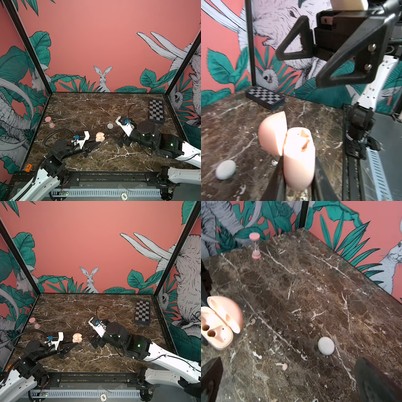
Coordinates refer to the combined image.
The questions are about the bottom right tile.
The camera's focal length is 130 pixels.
Using the gripper's own axes, the move from the fingertips to the earbuds at [283, 365] is 0.8 centimeters to the left, 25.4 centimeters down and 17.8 centimeters forward.
